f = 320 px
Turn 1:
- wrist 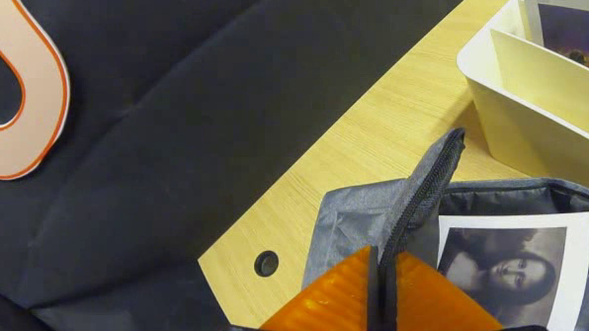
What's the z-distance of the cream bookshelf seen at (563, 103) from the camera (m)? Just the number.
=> 0.300
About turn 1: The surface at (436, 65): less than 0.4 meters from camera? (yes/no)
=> No
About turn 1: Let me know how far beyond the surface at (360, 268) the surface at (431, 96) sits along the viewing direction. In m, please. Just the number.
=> 0.417
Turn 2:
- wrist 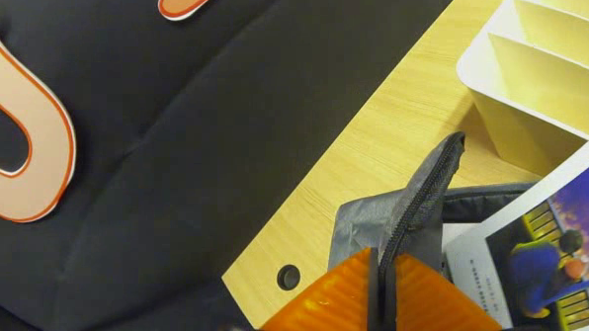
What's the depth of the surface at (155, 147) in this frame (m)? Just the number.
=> 0.433
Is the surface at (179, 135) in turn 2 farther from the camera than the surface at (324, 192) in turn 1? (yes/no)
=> No
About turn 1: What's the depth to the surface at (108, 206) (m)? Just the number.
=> 0.456
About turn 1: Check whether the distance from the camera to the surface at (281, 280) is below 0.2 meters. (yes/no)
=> No
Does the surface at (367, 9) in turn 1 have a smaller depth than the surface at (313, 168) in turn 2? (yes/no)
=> Yes
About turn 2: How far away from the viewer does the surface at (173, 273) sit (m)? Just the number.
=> 0.565
